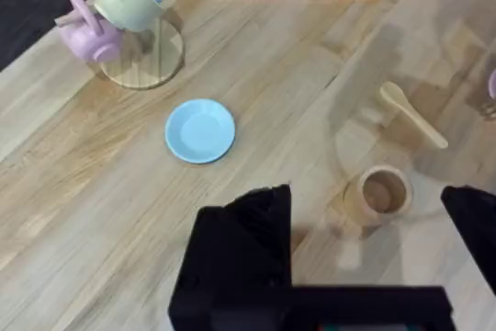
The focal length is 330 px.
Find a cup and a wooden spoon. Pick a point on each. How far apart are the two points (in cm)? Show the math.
Cup: at (378, 191), depth ≈ 38.0 cm
Wooden spoon: at (392, 97), depth ≈ 42.0 cm
Offset in the image plane ≈ 11.9 cm
Depth offset = 42.0 - 38.0 = 4.0 cm
Straight-line distance = √(offset in the image plane² + depth offset²) = √(11.9² + 4.0²) = 12.6 cm
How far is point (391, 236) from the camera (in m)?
0.378
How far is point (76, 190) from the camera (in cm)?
36.8
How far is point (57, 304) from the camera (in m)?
0.337
